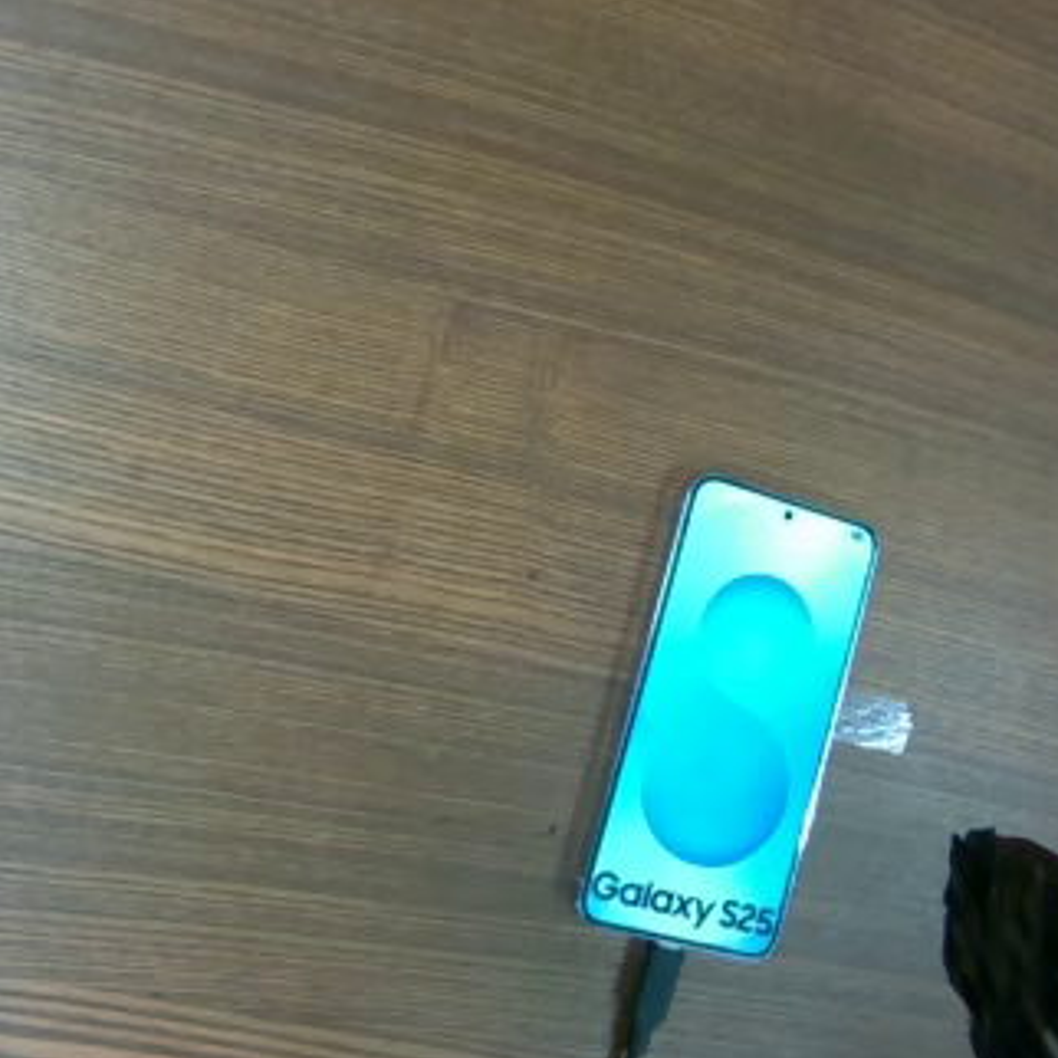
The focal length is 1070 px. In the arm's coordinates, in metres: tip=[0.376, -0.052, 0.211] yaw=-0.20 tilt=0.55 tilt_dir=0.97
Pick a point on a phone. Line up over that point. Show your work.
Phone: at (767, 589)
Going straight down, the gripper lands at: (288, 651)
Offset right in the picture ~ 0.151 m
Offset up in the picture ~ 0.018 m
Picture right, in the arm's axes = (cos(yaw), sin(yaw)) = (cos(-0.20), sin(-0.20)) = (0.980, -0.199)
Picture up, in the arm's axes = (-sin(yaw), cos(yaw)) = (0.199, 0.980)
Move = offset right * picture right + offset up * picture up = 0.151 * (0.980, -0.199) + 0.018 * (0.199, 0.980) = (0.152, -0.012) m
Goal = tip + move = (0.376, -0.052) + (0.152, -0.012) = (0.528, -0.064) m
Length of the move = sqrt(0.152**2 + (-0.012)**2) = 0.152 m
Lined up to begin with (within 0.02 m)? 0.152 >= 0.02, so no
